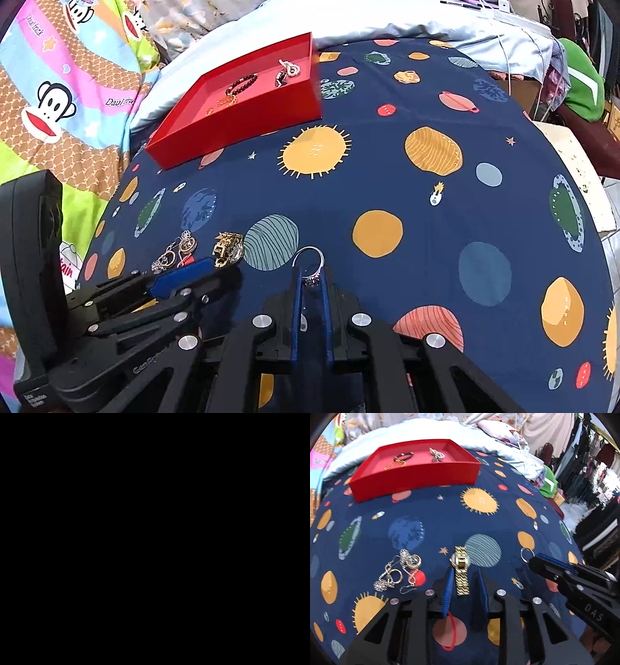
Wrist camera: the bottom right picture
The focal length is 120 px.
Along the camera's viewing axis, the pale blue quilt at pixel <481, 441> is 43.1cm out.
Along the camera's viewing axis, the gold watch at pixel <462, 568> is 12.7cm out.
Along the camera's viewing axis, the red tray at pixel <414, 477> is 16.5cm out.
Along the camera's viewing axis, the point at <523, 612> is 6.2cm out.
Along the camera's viewing axis, the point at <557, 566> is 9.2cm out.
Along the camera's viewing axis, the point at <426, 499> is 17.9cm out.
Of the point at <489, 518> and the point at <515, 555>, nearest the camera position is the point at <515, 555>.
The distance between the lens and the point at <391, 594> is 10.0cm.
